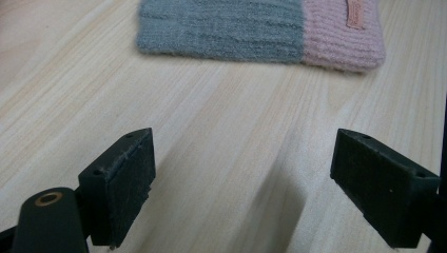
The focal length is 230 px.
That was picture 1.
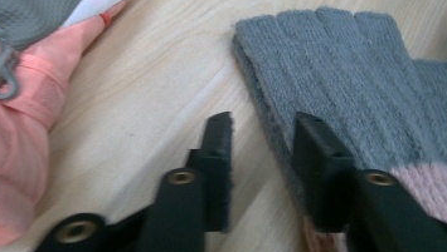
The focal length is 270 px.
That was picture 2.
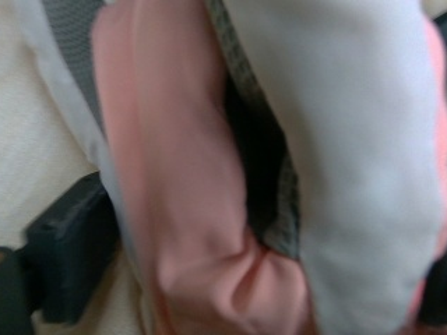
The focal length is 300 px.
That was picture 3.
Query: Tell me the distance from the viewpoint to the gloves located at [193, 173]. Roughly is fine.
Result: approx. 63 millimeters
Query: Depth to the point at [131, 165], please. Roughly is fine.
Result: approx. 68 millimeters
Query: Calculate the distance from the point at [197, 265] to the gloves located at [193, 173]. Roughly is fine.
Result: approx. 20 millimeters
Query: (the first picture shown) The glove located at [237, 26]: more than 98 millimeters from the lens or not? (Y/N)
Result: Y
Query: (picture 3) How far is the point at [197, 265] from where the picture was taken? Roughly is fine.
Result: approx. 64 millimeters
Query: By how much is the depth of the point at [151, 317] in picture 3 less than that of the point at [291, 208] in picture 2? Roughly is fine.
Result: 27 millimeters
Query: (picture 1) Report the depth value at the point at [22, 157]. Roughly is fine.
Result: approx. 104 millimeters
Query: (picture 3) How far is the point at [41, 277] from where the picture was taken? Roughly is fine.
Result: approx. 61 millimeters
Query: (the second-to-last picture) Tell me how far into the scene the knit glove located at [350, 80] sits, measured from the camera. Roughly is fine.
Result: approx. 127 millimeters
